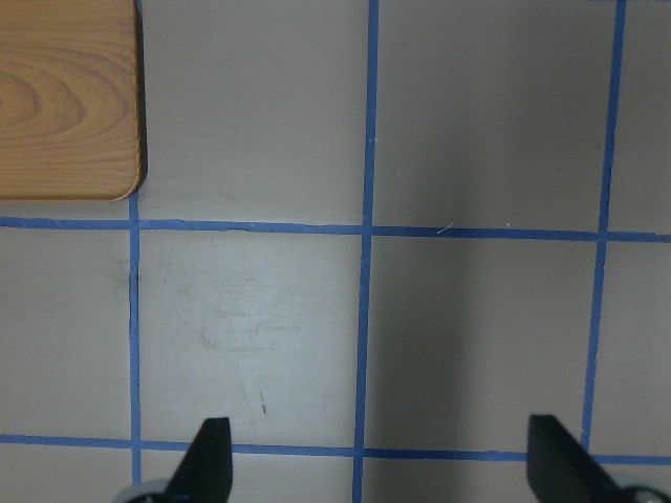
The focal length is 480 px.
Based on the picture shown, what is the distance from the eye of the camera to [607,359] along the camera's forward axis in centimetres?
50.6

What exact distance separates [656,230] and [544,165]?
0.134 meters

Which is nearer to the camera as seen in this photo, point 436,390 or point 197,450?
point 197,450

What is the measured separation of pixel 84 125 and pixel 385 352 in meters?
0.386

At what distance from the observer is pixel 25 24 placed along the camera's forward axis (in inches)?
19.01

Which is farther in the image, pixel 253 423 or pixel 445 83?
pixel 253 423

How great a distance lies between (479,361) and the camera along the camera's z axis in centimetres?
50.8

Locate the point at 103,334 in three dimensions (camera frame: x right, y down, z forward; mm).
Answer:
(-251, 89, 512)

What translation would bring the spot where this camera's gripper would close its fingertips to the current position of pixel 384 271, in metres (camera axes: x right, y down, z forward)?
(0.034, -0.036, 0.341)

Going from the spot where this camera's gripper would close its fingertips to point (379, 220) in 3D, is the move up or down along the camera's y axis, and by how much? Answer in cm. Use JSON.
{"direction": "up", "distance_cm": 8.9}

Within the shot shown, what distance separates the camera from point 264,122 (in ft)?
1.607

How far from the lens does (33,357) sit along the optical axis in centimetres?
51.6

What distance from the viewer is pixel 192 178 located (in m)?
0.496

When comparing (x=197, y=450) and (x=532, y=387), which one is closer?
(x=197, y=450)

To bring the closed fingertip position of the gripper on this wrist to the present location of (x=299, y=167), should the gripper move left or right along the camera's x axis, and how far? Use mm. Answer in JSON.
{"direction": "left", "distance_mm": 53}

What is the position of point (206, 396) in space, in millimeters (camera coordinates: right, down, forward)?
(-143, 156, 517)

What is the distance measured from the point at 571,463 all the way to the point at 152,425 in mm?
498

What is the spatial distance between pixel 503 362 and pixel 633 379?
0.454 ft

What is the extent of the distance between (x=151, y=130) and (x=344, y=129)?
0.196m

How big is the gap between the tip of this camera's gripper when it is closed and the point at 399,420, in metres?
0.379

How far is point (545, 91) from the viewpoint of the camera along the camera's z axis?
482mm

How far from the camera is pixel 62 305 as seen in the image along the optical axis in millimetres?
510

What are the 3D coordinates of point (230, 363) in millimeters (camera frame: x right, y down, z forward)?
(-116, 119, 513)

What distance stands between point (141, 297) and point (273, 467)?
0.758 ft

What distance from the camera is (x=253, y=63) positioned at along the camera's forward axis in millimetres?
485
